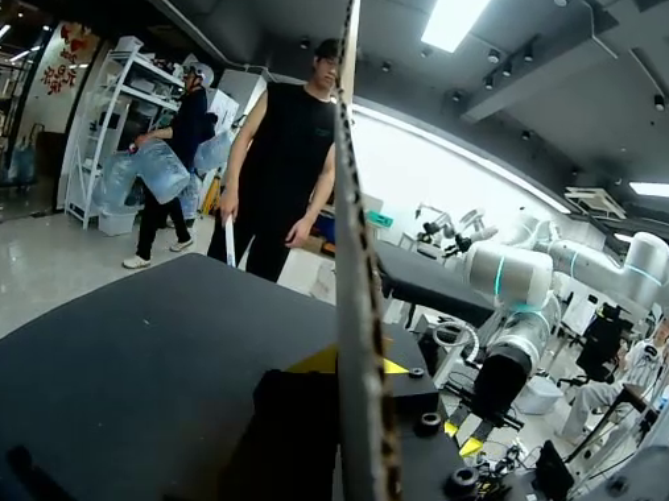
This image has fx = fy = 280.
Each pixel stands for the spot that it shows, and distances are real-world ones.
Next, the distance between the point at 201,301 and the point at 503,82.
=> 12.1 feet.
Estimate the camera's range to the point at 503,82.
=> 8.1 feet.
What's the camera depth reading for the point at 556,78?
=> 5.5 feet.
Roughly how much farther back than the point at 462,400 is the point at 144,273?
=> 0.6 feet.
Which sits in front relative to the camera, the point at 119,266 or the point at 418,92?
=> The point at 119,266.
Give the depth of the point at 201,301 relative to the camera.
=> 1.7 feet.
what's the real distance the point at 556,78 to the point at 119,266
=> 14.1 feet.
